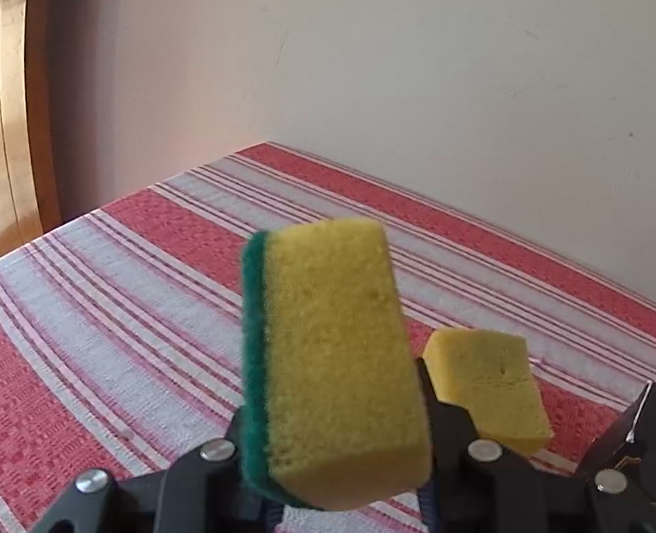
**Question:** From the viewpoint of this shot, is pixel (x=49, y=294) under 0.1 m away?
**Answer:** no

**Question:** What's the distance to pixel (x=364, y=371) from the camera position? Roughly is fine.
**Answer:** about 0.06 m

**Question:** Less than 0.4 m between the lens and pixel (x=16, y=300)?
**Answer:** yes

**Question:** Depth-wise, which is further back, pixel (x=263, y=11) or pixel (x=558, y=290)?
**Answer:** pixel (x=263, y=11)

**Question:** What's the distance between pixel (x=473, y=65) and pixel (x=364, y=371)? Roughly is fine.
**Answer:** about 0.36 m

